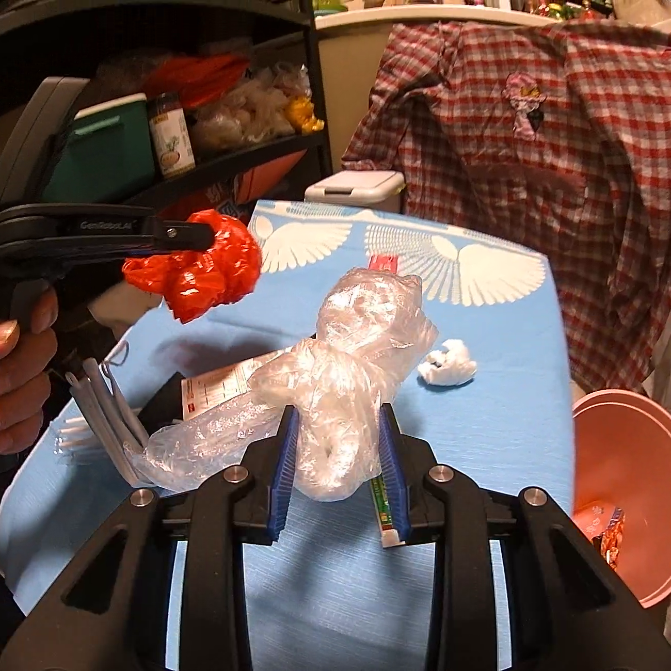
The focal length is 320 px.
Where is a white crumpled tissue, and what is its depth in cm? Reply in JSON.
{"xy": [449, 366], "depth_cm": 23.0}
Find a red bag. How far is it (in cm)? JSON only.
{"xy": [203, 273], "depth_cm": 18.6}
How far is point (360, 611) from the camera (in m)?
0.123
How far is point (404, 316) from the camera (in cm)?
15.4
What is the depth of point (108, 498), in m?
0.179
